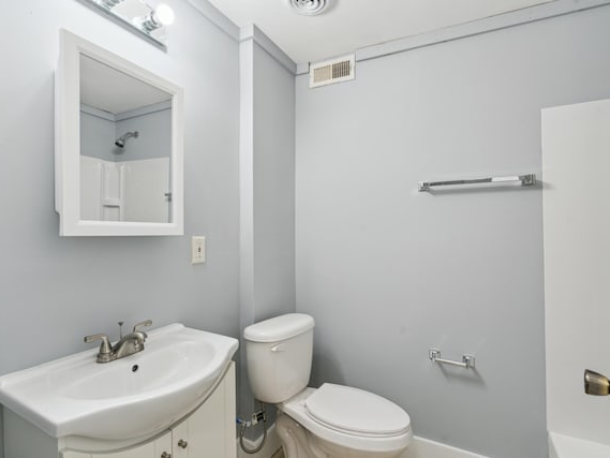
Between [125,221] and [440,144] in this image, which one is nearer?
[125,221]

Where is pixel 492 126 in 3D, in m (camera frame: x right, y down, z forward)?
(0.89, -0.49, 1.58)

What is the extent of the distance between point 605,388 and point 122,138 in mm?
1417

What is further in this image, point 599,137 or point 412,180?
point 412,180

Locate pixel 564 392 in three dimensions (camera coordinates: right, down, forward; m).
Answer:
(1.11, 0.70, 1.43)

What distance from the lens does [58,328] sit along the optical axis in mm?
963

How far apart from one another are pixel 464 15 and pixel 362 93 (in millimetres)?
577

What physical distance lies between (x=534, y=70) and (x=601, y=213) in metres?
0.70

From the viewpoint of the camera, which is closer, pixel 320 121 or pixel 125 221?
pixel 125 221

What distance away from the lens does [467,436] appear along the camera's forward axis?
5.32 feet

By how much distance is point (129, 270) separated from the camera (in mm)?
1158

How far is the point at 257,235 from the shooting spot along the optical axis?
5.58ft

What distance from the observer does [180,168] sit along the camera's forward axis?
1.25m

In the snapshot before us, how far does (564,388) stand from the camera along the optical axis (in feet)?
4.70

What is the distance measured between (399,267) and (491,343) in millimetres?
545

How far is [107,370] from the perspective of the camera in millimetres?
966

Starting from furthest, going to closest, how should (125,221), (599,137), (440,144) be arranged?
(440,144) → (599,137) → (125,221)

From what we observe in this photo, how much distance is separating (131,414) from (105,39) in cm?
114

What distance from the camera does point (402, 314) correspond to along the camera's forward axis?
1.76 m

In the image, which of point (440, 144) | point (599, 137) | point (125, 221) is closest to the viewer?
point (125, 221)

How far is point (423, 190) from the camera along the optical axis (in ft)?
5.61

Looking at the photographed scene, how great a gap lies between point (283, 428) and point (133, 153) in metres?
1.40

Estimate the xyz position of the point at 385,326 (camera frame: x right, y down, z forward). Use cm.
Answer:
(44, 53, 181)
